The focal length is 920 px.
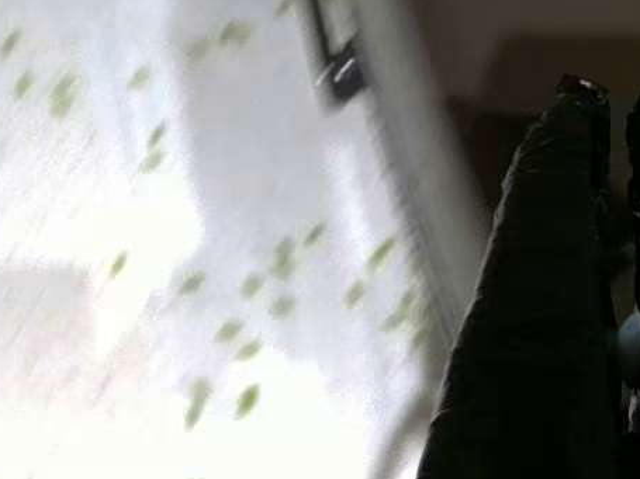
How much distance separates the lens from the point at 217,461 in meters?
0.40

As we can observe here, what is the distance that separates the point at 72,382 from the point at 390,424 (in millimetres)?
135

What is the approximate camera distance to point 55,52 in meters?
0.46

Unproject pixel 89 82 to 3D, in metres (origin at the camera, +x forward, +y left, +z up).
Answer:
(0.455, 0.104, 0.074)

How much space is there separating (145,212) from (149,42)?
3.33 inches

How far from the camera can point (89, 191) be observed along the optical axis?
1.446 feet

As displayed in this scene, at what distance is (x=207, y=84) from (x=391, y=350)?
0.15 meters

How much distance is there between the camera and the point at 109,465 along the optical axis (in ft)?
1.34

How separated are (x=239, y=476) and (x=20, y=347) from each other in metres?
0.11

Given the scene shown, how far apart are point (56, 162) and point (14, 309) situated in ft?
0.23

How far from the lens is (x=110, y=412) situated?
413mm

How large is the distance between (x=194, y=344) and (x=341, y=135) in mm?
114

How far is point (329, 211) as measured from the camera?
16.70 inches

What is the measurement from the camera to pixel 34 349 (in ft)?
1.39

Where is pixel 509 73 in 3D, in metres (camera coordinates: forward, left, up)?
(0.205, -0.044, 0.038)

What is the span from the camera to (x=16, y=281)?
17.02 inches

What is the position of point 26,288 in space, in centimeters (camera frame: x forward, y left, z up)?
(43.1, 12.3, -2.1)

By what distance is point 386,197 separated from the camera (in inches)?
16.64
